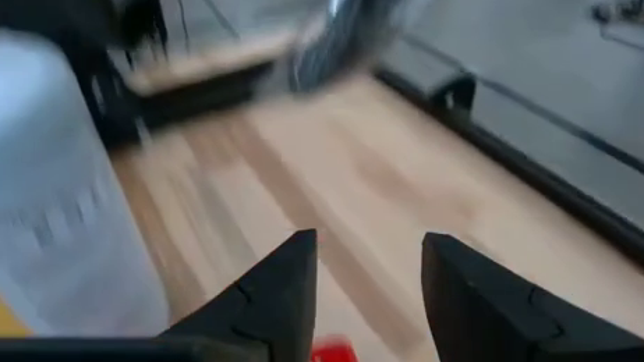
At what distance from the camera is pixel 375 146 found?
512mm

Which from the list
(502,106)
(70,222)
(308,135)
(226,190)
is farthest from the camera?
(502,106)

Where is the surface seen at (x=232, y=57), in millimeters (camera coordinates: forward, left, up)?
(661, 132, 181)

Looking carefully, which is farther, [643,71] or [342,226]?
[643,71]

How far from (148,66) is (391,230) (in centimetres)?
44.4

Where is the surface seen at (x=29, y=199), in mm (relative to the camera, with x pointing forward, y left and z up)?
(206, 133, -8)

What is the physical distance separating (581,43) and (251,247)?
2.871 meters

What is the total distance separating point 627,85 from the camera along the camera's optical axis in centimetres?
226.3

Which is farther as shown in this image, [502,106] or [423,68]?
[423,68]

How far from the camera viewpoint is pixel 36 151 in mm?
202

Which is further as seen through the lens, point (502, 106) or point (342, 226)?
point (502, 106)

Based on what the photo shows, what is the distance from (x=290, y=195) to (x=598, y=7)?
3.391m

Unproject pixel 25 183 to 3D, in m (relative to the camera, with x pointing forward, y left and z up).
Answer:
(0.202, 0.132, -0.001)

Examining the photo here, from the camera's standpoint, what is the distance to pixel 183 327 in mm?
63

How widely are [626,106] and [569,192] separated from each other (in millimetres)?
2119

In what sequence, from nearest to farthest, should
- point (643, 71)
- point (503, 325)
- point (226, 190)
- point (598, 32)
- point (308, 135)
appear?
point (503, 325) → point (226, 190) → point (308, 135) → point (643, 71) → point (598, 32)

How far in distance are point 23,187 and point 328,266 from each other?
24.3 cm

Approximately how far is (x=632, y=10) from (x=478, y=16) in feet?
3.275

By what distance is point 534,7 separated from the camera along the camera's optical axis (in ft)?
10.011

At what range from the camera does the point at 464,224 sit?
16.60 inches

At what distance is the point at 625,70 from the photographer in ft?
7.832

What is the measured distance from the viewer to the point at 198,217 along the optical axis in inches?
17.12

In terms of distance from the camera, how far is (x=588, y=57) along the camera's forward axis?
2490 millimetres
